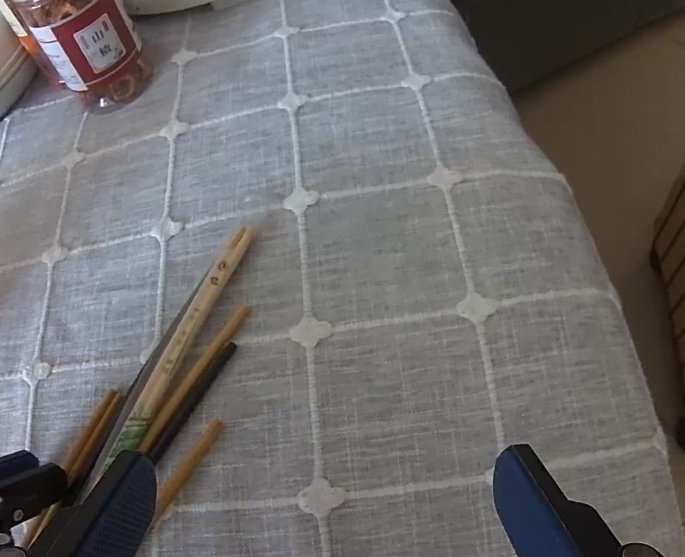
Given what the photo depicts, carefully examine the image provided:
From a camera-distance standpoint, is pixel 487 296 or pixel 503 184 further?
pixel 503 184

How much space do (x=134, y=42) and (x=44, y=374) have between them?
0.215m

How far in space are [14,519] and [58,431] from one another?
0.206 feet

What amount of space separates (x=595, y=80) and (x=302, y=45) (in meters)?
0.576

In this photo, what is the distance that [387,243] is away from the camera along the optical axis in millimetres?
231

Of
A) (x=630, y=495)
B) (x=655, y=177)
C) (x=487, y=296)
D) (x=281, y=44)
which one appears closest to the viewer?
(x=630, y=495)

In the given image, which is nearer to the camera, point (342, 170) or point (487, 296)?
point (487, 296)

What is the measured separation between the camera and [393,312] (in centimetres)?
21.5

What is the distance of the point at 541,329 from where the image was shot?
20.2 centimetres

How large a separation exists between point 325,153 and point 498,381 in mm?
145

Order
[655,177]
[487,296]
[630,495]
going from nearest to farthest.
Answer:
[630,495], [487,296], [655,177]

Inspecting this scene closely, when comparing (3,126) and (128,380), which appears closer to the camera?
(128,380)

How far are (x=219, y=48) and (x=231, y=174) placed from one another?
11.7 centimetres

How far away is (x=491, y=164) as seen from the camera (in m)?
0.245

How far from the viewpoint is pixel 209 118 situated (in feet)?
0.936

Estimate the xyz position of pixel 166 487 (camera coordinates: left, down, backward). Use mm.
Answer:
(73, 86, -187)

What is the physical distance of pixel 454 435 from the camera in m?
0.187

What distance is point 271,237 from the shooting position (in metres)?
0.241

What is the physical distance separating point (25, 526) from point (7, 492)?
0.152 feet

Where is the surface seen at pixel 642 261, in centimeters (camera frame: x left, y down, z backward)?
(-36.1, -2.5, -53.4)

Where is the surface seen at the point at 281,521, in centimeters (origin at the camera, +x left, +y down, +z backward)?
(2.3, 9.4, -17.9)

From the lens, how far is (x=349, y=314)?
0.217 meters

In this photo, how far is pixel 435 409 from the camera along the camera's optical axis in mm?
193
